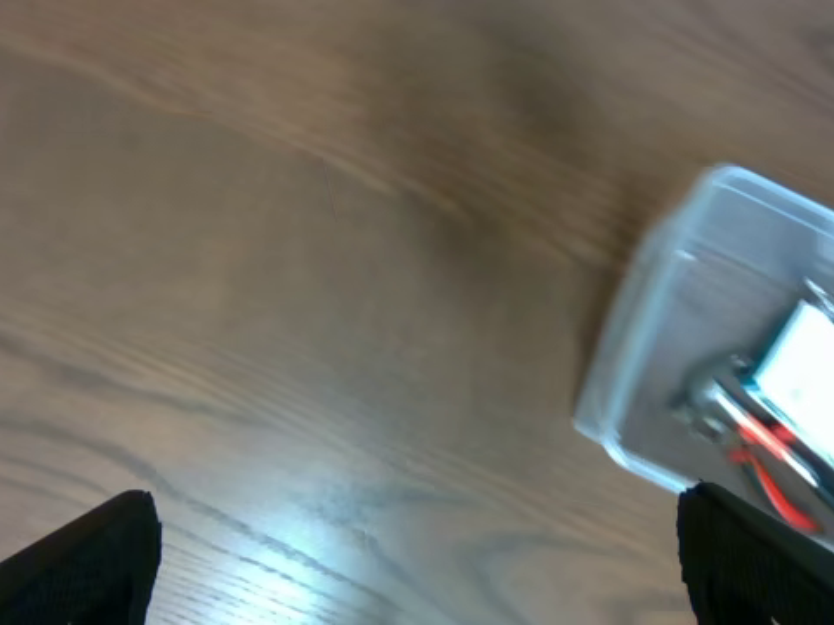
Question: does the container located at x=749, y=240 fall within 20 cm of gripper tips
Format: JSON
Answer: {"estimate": false}

